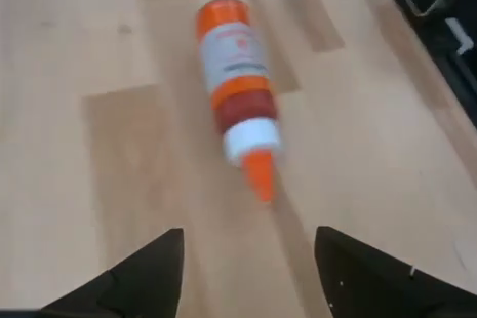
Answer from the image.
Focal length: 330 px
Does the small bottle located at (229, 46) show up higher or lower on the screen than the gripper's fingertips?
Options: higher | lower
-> higher
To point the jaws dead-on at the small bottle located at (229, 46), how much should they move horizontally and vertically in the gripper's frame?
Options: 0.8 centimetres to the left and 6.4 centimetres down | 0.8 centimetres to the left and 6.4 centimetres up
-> 0.8 centimetres to the left and 6.4 centimetres up
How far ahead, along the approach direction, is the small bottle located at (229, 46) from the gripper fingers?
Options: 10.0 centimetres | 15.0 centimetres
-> 10.0 centimetres
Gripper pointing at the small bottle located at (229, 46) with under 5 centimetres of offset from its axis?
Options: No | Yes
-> No
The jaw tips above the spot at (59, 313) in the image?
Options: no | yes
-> yes
